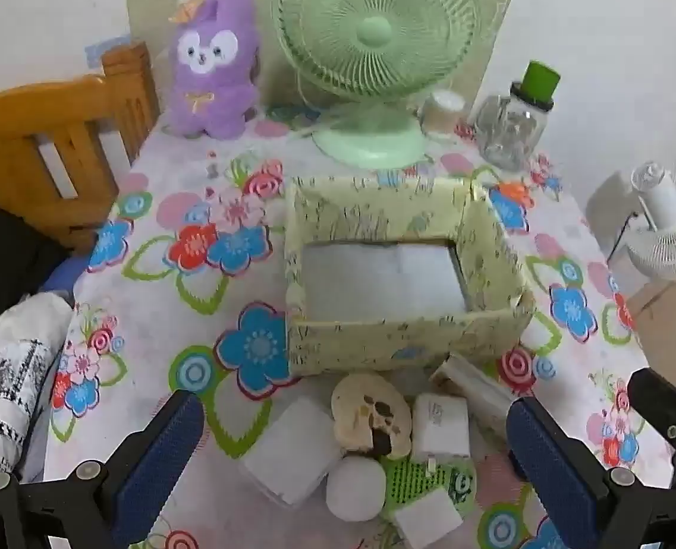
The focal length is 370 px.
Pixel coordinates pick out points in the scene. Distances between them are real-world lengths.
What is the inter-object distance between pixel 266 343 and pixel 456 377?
174 millimetres

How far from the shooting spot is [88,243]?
0.74 metres

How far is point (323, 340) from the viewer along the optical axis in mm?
254

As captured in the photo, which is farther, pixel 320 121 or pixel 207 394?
pixel 320 121

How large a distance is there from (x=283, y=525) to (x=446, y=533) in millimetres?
128

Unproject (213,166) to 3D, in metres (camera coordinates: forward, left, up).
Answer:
(0.466, 0.172, 0.149)

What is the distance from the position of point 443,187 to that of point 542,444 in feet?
0.98

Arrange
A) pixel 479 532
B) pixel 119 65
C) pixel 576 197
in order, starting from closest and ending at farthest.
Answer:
pixel 479 532 < pixel 119 65 < pixel 576 197

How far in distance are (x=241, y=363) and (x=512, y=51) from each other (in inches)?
24.76

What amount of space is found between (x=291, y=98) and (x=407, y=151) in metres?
0.23

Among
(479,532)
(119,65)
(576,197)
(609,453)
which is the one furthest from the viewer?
(576,197)

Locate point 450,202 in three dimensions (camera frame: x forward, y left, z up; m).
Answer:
(0.357, -0.115, 0.074)

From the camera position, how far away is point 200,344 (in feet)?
1.06

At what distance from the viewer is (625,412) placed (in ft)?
1.02

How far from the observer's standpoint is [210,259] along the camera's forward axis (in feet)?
1.24

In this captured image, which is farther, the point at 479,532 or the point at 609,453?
the point at 609,453

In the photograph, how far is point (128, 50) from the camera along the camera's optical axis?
40.4cm

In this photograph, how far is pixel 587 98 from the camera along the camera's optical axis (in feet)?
1.79

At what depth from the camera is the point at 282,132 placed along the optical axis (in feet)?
1.72

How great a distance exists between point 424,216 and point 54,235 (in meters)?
0.87

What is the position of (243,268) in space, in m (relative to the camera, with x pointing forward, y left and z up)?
(0.376, 0.100, 0.007)

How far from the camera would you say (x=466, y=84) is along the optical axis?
550 millimetres

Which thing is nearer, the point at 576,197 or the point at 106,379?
the point at 106,379
